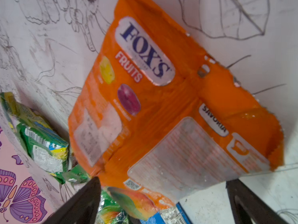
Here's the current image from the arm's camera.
* **fingertip approach distance the orange packet located at [161, 94]:** 0.8 cm.
* **in-plane offset from the gripper axis to the orange packet located at [161, 94]:** Right by 0.1 cm, then up by 6.0 cm.
